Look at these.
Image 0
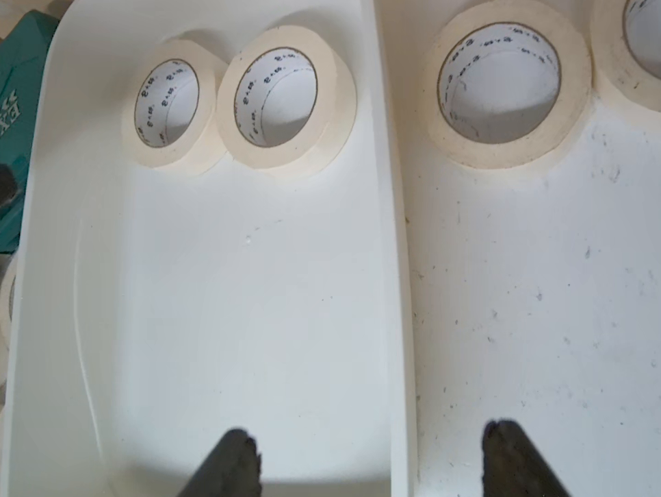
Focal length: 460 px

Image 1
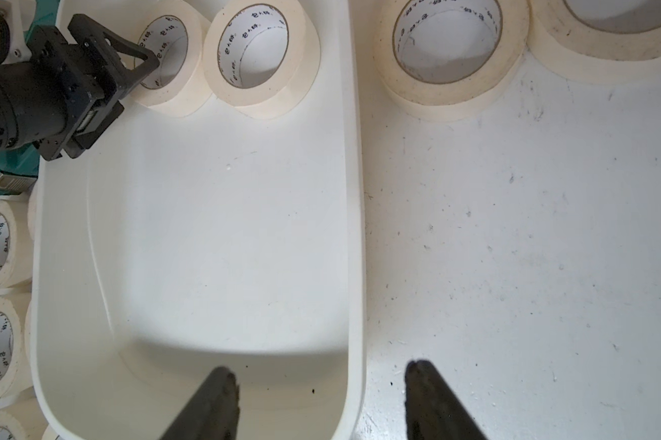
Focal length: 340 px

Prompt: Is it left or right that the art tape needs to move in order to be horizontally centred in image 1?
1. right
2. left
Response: 1.

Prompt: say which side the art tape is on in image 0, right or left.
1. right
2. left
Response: 1.

